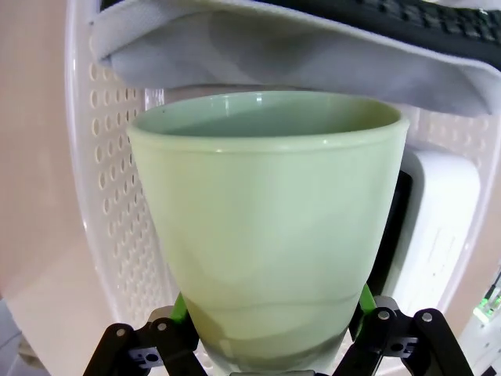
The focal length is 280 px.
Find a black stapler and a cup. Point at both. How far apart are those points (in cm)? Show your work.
Black stapler: at (395, 234), depth ≈ 14.8 cm
Cup: at (266, 228), depth ≈ 6.3 cm
Difference in the image plane ≈ 7.9 cm
Depth difference = 14.8 - 6.3 = 8.5 cm
Total distance = sqrt(difference in the image plane^2 + depth difference^2) = sqrt(7.9^2 + 8.5^2) = 11.6 cm
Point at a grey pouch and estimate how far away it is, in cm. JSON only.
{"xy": [275, 56], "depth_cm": 10.9}
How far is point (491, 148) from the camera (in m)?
0.207
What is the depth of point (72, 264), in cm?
20.1
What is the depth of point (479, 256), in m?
0.257
